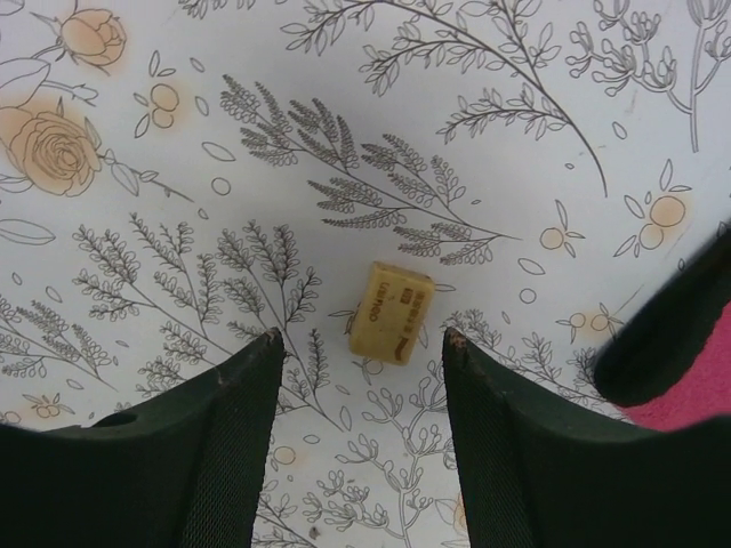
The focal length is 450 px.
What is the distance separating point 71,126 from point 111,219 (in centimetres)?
3.2

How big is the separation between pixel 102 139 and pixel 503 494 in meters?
0.155

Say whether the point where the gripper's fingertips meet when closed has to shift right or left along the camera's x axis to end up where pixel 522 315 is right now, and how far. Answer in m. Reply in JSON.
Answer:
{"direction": "right", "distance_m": 0.061}

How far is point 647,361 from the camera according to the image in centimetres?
16.2

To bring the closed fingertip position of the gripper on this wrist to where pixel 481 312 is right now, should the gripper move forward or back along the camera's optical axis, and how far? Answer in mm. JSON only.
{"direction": "forward", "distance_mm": 20}

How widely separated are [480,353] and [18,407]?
0.179 metres

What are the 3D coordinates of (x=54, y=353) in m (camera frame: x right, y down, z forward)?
(-0.118, 0.028, 0.168)

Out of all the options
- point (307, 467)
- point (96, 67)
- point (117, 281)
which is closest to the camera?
point (96, 67)

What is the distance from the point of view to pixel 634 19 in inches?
5.56

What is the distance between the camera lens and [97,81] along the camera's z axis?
0.141 meters

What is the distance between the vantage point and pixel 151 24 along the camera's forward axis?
0.137 m

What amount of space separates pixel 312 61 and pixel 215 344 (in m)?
0.106

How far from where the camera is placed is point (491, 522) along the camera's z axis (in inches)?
3.51

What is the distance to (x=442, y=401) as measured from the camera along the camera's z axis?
0.590 ft

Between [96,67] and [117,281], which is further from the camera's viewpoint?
[117,281]

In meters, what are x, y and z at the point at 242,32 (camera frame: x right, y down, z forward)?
(-0.038, -0.077, 0.138)

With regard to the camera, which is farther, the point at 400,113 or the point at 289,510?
the point at 289,510

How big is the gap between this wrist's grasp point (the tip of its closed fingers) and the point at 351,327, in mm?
21

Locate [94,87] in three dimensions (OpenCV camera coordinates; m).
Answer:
(-0.087, -0.061, 0.142)

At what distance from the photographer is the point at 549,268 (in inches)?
6.49

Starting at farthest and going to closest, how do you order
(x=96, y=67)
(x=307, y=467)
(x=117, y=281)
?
1. (x=307, y=467)
2. (x=117, y=281)
3. (x=96, y=67)

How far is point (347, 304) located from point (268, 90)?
0.078 metres

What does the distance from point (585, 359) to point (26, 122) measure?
0.708 feet

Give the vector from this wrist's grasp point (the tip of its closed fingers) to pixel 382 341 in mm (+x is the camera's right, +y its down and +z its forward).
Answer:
(7, 3, 9)

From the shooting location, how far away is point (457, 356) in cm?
12.2

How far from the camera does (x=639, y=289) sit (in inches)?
6.63

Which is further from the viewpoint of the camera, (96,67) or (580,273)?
(580,273)
